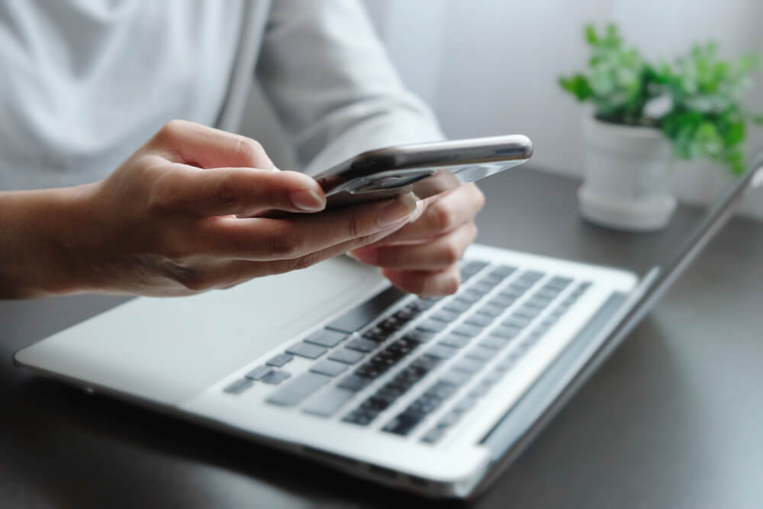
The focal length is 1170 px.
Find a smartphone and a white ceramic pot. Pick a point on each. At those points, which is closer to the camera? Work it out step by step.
Smartphone: pixel (420, 168), depth ≈ 48.3 cm
White ceramic pot: pixel (626, 176), depth ≈ 96.9 cm
Comparison: 48.3 < 96.9
Answer: smartphone
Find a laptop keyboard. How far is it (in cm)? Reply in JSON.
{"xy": [419, 349], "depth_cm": 61.9}
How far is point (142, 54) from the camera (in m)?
0.938
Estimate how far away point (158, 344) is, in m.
0.623
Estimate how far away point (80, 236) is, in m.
0.576
